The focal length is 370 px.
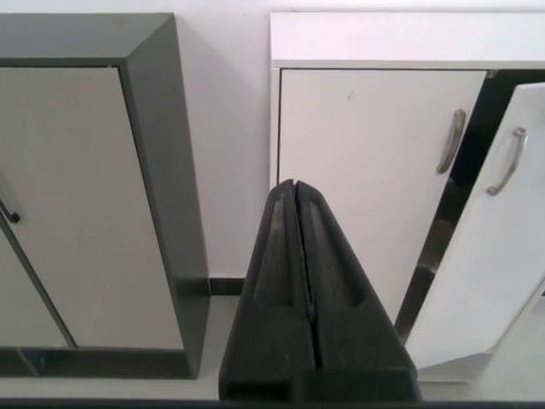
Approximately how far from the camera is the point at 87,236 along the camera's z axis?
2.051 ft

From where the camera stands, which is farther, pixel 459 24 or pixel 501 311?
pixel 501 311

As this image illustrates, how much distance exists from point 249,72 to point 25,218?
48.3 cm

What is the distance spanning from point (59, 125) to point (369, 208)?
18.43 inches

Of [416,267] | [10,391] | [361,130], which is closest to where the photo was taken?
[361,130]

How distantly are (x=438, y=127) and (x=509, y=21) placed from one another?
0.269 m

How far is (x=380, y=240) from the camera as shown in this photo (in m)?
0.630

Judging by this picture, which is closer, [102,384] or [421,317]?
[421,317]

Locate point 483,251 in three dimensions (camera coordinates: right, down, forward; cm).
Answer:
(37.7, 8.5, 66.6)

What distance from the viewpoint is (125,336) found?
31.76 inches

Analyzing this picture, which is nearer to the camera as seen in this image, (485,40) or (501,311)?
(485,40)

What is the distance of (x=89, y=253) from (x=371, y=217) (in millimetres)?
494

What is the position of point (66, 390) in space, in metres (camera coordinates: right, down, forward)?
(-0.516, 0.465, 0.904)

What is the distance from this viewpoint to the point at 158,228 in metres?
0.618

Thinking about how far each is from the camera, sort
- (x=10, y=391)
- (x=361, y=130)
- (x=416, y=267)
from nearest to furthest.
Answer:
(x=361, y=130) → (x=416, y=267) → (x=10, y=391)

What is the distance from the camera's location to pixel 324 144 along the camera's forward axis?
518 millimetres

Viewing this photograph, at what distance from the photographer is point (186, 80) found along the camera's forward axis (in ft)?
2.464

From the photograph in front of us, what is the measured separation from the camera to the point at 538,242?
2.234 feet

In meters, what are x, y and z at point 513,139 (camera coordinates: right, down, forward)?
(0.328, -0.089, 0.509)

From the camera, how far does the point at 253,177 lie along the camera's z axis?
89.0cm

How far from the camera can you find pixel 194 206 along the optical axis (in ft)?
2.908

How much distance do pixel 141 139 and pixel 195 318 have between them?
0.538 metres

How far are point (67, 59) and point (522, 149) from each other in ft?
1.994
